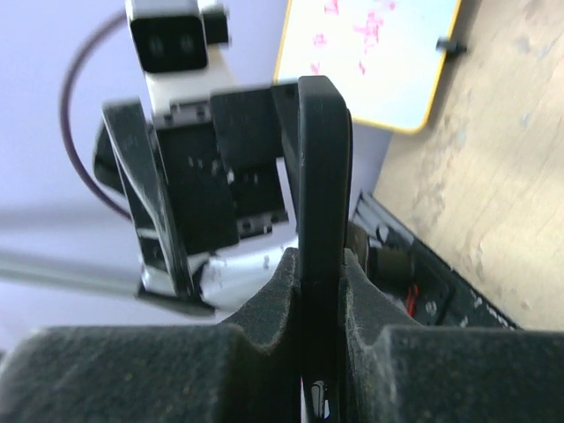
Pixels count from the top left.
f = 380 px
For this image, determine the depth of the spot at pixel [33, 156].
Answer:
~70.9 centimeters
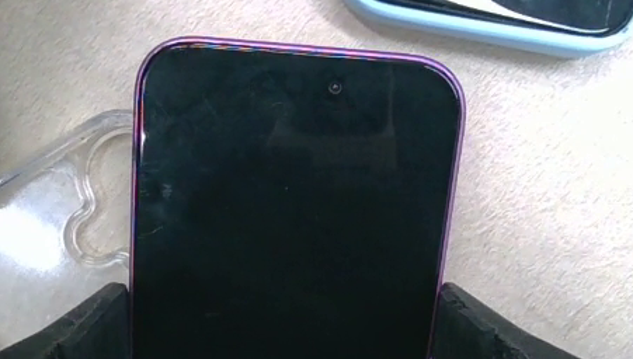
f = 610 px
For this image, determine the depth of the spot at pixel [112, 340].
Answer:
~12.3 centimeters
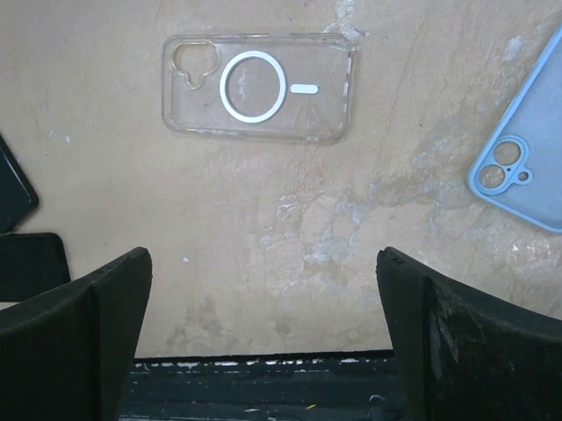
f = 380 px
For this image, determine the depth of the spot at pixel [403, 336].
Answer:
~12.1 centimeters
